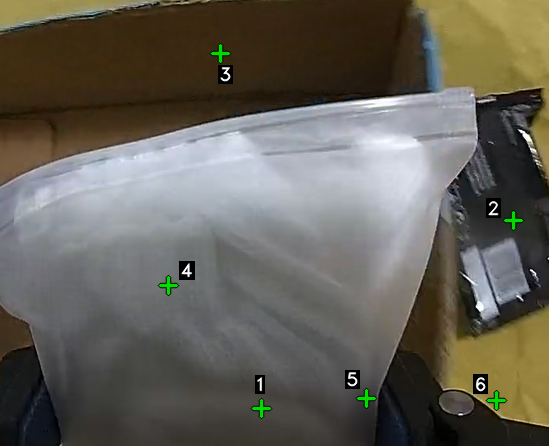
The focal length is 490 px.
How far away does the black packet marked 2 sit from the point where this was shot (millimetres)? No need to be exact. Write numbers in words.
Two hundred forty-one millimetres
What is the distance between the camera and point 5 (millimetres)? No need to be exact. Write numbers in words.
Eighty-nine millimetres
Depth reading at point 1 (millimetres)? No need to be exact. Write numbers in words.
Eighty-eight millimetres
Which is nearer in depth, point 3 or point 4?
Point 4
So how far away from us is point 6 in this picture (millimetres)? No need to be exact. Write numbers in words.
Two hundred forty-four millimetres
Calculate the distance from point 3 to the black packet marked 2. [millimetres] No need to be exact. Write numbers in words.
One hundred seventy-one millimetres
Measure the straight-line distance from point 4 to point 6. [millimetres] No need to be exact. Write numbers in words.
Two hundred thirty-four millimetres
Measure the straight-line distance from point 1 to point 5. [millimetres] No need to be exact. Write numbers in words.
Twenty millimetres
